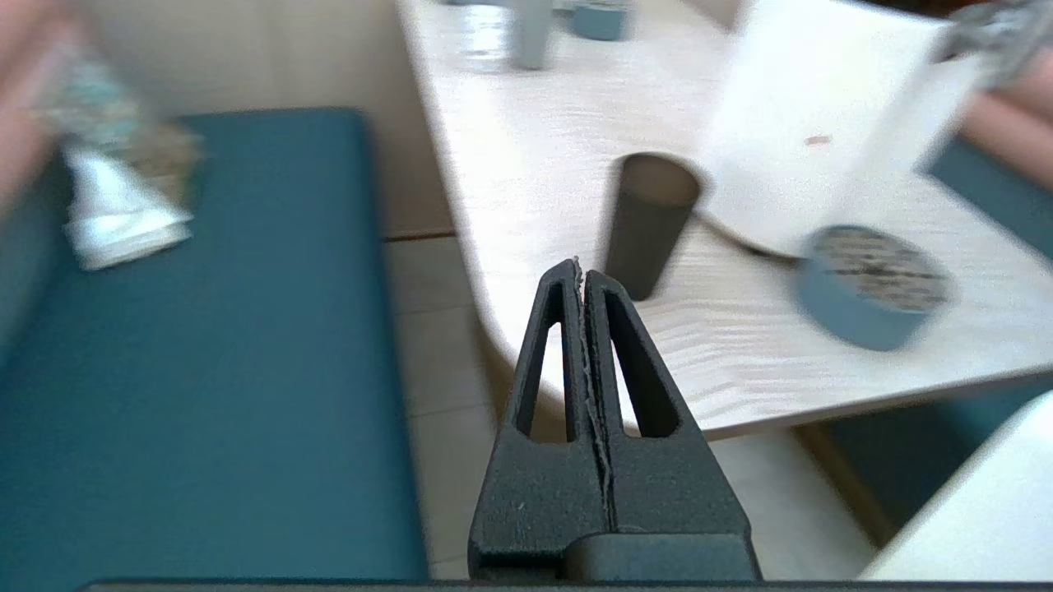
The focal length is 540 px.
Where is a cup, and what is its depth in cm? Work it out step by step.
Position in the image: (646, 222)
Opposite edges: (611, 211), (678, 239)
Apparent span = sqrt((678 - 611)^2 + (239 - 211)^2) = 73 px
Physical span: about 5.9 cm
Depth = focal length * physical span / apparent span = 540 * 5.9 / 73 = 43.6 cm
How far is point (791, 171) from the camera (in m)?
0.495
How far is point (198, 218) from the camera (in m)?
1.024
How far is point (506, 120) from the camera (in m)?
0.744
